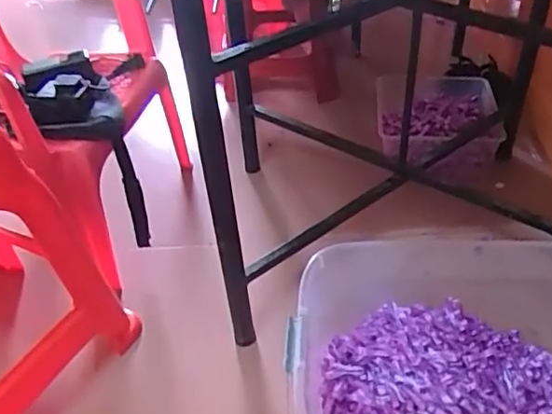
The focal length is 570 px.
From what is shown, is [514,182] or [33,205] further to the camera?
[514,182]

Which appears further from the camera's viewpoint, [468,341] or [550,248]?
[550,248]

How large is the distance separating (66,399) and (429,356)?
0.587m

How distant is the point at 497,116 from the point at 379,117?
328 mm

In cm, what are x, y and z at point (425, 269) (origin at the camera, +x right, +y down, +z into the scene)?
(31.5, 13.0, 117.2)

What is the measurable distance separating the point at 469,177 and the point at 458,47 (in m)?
0.552

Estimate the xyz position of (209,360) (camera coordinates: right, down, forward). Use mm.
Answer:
(-117, 278, 1065)

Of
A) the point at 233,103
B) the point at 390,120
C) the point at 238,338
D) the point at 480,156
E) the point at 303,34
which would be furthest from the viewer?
the point at 233,103

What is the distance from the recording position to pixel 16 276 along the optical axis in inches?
50.21

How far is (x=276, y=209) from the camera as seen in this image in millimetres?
1557

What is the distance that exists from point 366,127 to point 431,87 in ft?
0.677

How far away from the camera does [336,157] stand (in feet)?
4.733

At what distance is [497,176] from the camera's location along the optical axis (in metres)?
1.348

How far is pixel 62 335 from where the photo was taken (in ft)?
2.999

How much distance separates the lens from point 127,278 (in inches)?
46.70

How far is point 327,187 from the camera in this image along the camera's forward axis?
1.509 meters

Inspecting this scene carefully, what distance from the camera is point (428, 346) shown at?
890mm

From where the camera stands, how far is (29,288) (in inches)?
50.43

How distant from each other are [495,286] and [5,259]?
3.209 ft

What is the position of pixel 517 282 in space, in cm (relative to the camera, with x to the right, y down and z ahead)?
(47.9, 14.9, 109.0)

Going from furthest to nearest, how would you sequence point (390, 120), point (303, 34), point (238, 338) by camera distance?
point (390, 120) → point (238, 338) → point (303, 34)

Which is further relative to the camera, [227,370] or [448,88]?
[448,88]

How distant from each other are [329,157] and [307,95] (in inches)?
10.22
